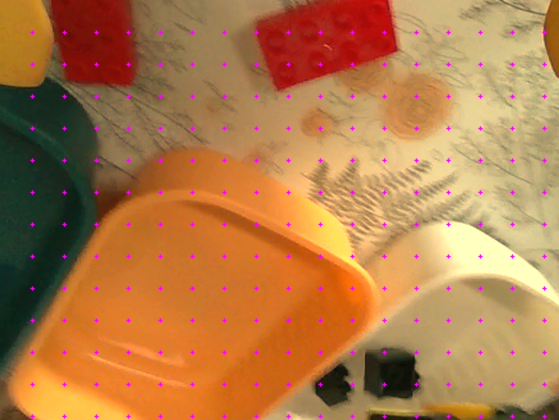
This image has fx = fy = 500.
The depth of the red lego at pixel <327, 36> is 240 mm.
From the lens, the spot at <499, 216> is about 337 mm away.
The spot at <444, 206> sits 329 mm from the camera.
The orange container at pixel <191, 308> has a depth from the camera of 373 mm.
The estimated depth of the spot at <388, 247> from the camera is 344 mm.
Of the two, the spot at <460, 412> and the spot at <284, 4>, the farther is the spot at <460, 412>.
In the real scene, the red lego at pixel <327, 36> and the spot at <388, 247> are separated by 159 mm, point to point.
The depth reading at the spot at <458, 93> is 280 mm.
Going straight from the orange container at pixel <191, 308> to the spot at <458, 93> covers 235 mm.
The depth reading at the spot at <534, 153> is 307 mm.
